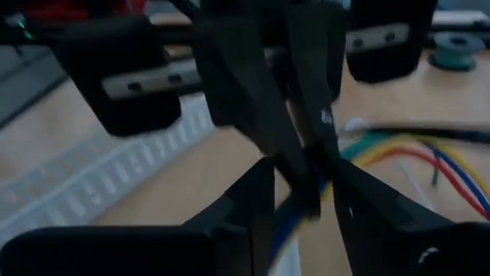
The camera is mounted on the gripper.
1. how far to the blue sheath at (288,221) from the fingertips
Answer in millimetres.
21 mm
